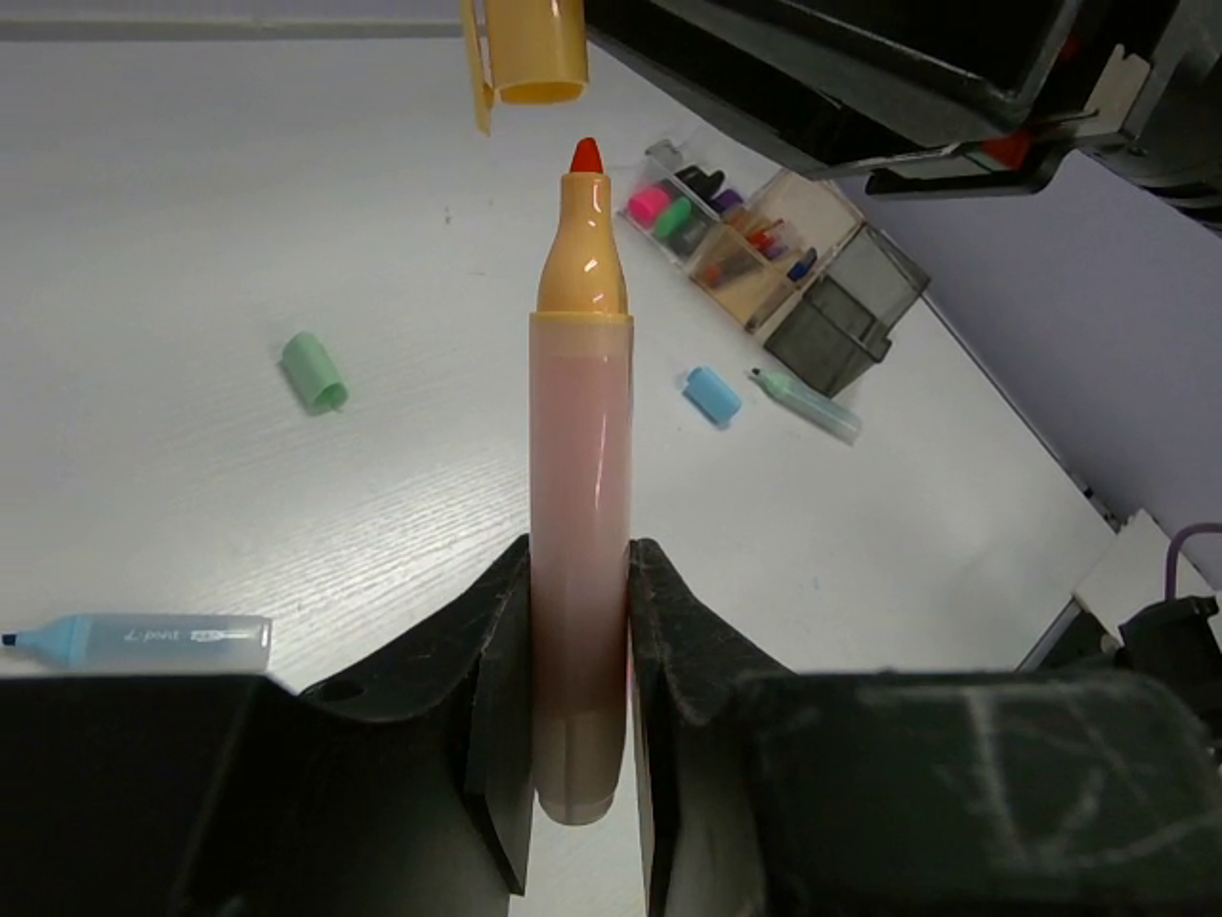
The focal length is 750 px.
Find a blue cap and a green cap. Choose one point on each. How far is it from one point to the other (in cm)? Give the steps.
Blue cap: pixel (711, 396), depth ≈ 54.8 cm
Green cap: pixel (316, 369), depth ≈ 41.4 cm
Offset in the image plane ≈ 23.7 cm
Depth offset = 54.8 − 41.4 = 13.4 cm
Total distance = √(offset in the image plane² + depth offset²) = √(23.7² + 13.4²) = 27.2 cm
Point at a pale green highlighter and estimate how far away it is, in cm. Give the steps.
Pixel: (812, 405)
Edges: (755, 371), (858, 434)
Span in pixels = √((858 − 755)² + (434 − 371)²) = 121 px
True span ≈ 10.0 cm
Distance from the camera = focal length × true span / span in pixels = 750 × 10.0 / 121 = 62.0 cm
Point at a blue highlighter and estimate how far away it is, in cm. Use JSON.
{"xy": [144, 640], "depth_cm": 32.3}
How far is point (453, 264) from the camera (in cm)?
52.1
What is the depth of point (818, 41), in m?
0.10
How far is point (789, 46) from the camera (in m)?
0.10
